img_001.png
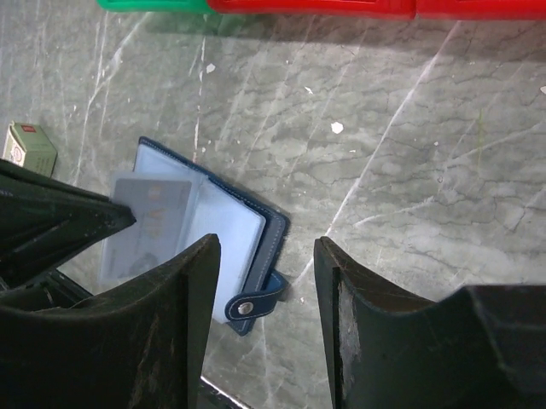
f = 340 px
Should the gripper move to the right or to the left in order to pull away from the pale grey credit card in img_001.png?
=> right
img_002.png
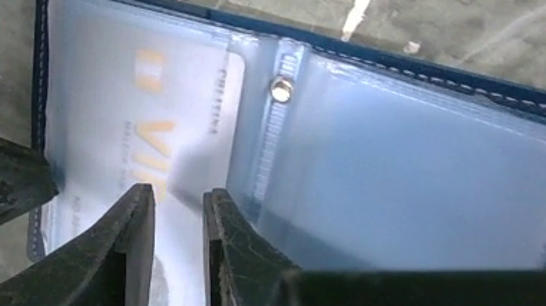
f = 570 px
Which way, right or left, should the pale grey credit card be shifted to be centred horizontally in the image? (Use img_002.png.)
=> right
